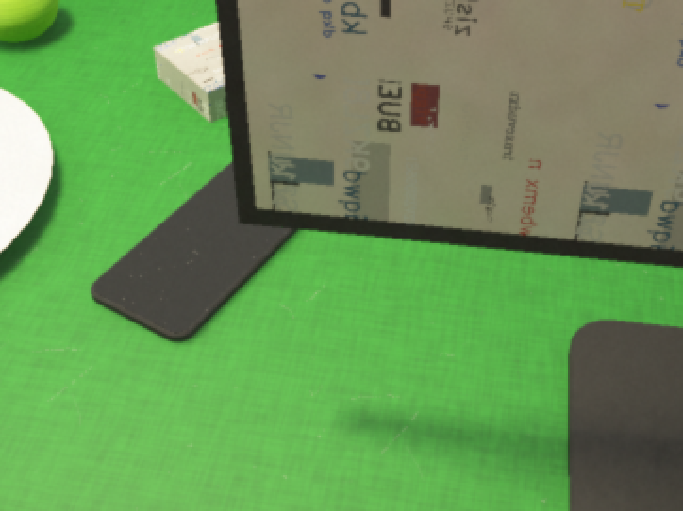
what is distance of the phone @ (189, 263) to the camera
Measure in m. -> 0.645
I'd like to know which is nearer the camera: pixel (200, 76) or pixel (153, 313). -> pixel (153, 313)
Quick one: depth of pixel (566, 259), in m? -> 0.654
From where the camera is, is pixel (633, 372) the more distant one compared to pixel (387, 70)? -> yes
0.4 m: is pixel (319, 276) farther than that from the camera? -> yes
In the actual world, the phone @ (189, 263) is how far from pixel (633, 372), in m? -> 0.273
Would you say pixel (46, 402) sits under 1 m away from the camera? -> yes
